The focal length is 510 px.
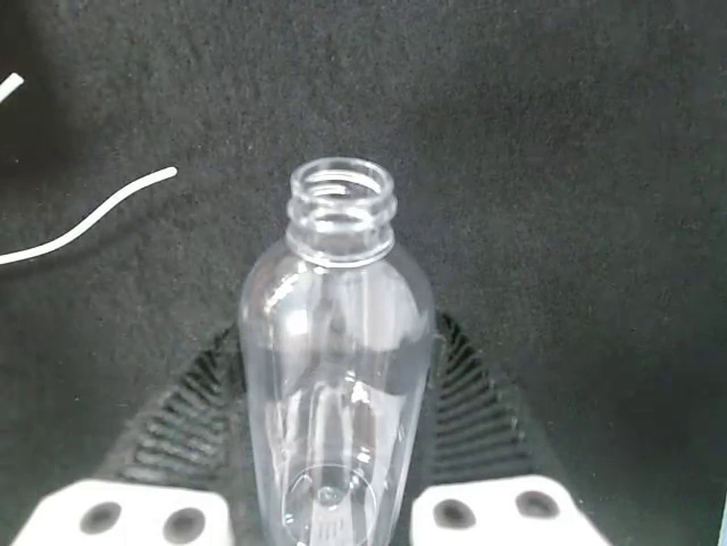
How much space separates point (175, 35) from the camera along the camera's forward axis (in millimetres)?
189

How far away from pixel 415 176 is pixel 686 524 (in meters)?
0.186

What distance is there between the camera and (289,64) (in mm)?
188

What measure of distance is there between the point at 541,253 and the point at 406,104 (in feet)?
0.246

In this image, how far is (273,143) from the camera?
0.194 metres

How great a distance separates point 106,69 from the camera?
0.193m

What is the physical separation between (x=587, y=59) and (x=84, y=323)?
217mm

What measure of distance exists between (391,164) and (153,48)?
0.318ft

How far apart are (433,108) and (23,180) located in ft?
0.529

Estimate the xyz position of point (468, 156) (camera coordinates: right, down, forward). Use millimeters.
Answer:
(41, -41, 190)

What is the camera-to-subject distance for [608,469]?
8.40 inches

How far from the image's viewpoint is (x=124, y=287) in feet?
0.686

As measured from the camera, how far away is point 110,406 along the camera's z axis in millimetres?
220

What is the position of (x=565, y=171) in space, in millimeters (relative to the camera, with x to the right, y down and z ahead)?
(76, -35, 188)

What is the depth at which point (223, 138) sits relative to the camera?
0.638ft

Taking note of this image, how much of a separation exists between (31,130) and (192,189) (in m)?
0.066

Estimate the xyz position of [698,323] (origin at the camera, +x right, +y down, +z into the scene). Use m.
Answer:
(0.129, 0.021, 0.197)

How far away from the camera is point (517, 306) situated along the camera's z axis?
0.659 ft
